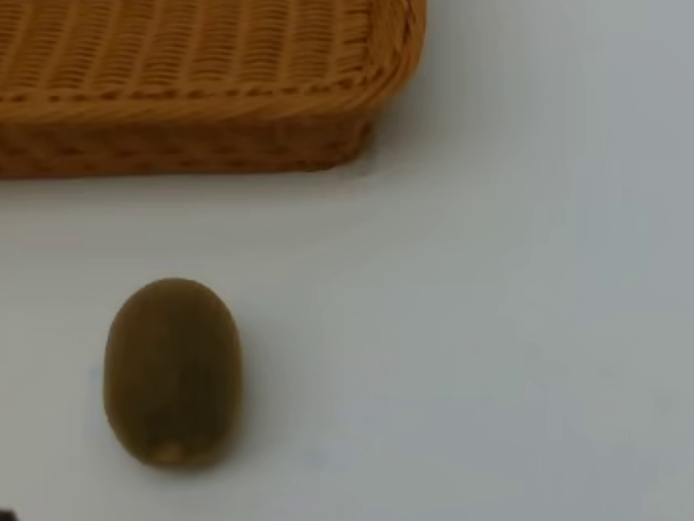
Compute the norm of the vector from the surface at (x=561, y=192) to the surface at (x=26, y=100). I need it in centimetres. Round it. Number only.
23
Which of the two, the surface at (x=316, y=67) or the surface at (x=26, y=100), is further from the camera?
surface at (x=316, y=67)
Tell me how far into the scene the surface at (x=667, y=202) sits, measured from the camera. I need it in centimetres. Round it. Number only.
51
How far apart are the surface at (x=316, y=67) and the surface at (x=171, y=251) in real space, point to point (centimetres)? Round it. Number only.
13
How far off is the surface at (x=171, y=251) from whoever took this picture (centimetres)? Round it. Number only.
52
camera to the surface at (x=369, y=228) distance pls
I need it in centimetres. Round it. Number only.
52
